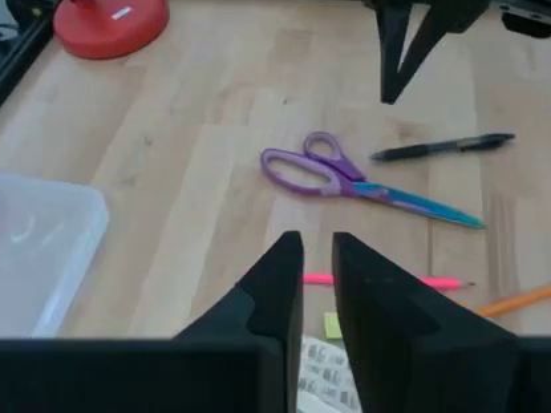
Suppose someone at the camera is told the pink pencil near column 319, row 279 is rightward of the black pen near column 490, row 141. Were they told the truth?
no
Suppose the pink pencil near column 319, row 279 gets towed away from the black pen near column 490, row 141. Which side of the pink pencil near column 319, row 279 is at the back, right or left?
right
